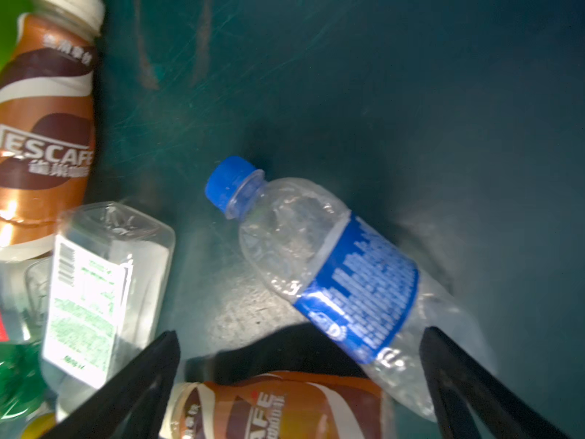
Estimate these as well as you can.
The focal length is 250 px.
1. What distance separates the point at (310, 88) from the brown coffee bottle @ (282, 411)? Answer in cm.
I'd say 18.7 centimetres.
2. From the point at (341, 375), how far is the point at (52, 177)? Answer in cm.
They're about 22.4 centimetres apart.
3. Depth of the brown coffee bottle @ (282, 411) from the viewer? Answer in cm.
Roughly 16.1 centimetres from the viewpoint.
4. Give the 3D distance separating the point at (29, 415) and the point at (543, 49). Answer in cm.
Looks like 42.5 centimetres.
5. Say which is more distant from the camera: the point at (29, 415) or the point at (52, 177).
Farther: the point at (29, 415)
